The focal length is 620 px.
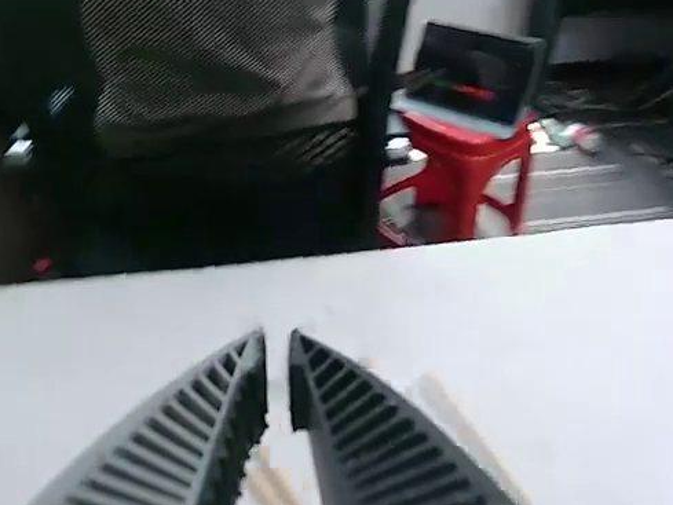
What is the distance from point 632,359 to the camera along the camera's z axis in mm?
428

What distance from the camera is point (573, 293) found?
0.458 metres

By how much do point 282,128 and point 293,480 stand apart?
0.447m

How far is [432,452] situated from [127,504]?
4.3cm

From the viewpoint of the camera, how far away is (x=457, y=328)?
1.403 ft

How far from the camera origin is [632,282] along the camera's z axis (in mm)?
471

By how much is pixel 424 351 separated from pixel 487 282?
0.260 ft

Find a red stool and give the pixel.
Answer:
(468, 164)

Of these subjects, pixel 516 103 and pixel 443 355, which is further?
pixel 516 103

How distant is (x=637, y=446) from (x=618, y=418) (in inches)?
0.71

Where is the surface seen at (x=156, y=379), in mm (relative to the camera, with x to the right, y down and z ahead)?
(-111, 78, 385)

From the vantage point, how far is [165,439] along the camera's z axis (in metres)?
0.092

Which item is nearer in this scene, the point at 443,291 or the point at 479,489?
the point at 479,489

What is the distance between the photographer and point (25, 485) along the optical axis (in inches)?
13.22

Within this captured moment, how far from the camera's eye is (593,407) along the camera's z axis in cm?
39.9

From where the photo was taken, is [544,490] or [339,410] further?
[544,490]

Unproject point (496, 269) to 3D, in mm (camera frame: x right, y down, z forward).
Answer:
(115, 12, 465)

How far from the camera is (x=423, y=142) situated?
1157mm
